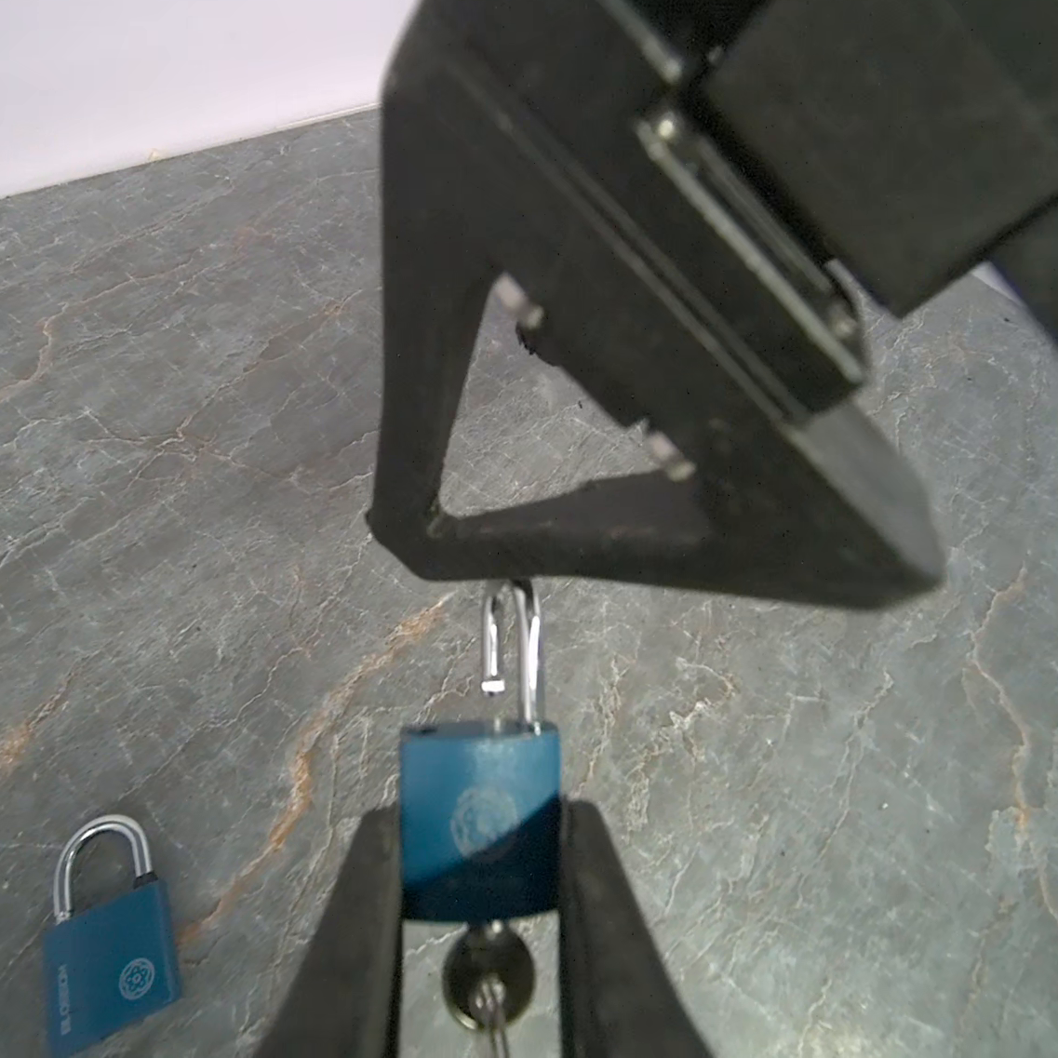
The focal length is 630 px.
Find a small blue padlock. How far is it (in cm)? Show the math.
Pixel: (112, 947)
Edges: (45, 938), (172, 931)
Size in pixels = √((172 − 45)² + (938 − 931)²) = 127 px
Real size ≈ 4.0 cm
Depth = focal length × real size ÷ size in pixels = 630 × 4.0 ÷ 127 = 19.8 cm
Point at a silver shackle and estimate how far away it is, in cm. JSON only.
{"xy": [112, 823], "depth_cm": 23.2}
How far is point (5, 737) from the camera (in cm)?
24.9
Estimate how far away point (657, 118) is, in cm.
4.9
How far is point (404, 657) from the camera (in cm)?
28.2
